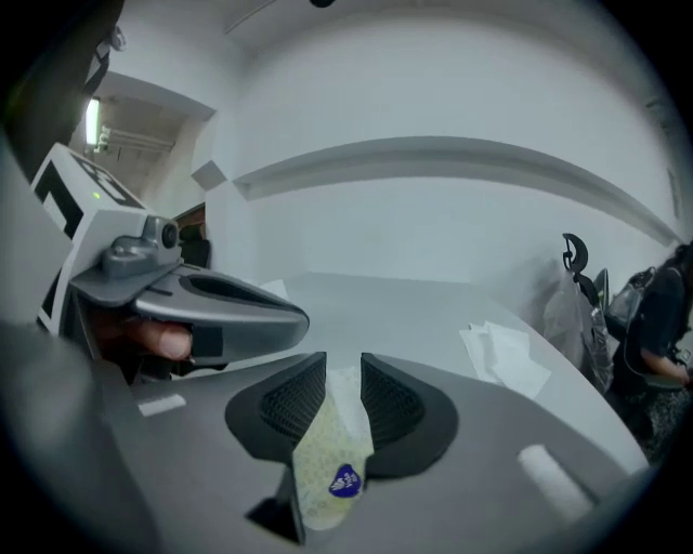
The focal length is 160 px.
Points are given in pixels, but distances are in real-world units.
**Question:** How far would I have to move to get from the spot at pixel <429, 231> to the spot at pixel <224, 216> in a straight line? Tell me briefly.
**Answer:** Looks like 140.5 centimeters.

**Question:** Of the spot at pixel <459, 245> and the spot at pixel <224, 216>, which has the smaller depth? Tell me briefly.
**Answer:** The closer one is the spot at pixel <459, 245>.

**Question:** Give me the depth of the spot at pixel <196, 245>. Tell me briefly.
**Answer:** Depth: 110.2 centimeters.

